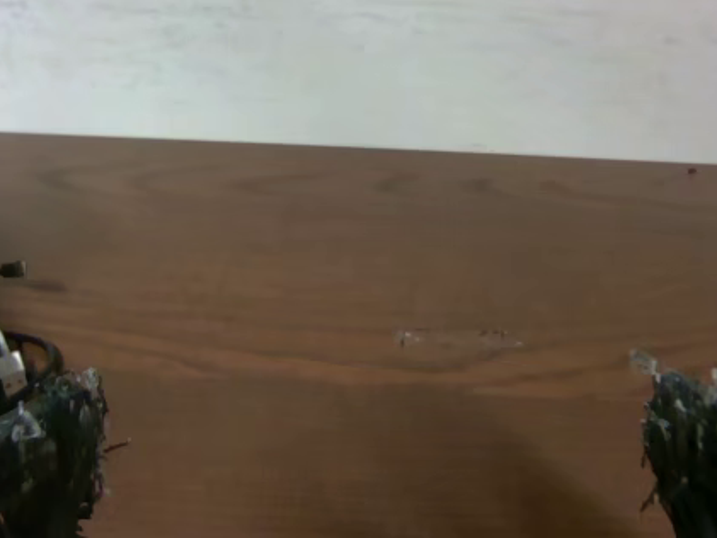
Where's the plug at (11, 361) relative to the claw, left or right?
Left
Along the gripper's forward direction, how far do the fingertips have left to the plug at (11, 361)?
About 7.1 inches
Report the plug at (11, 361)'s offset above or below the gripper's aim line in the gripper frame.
5.0 inches down
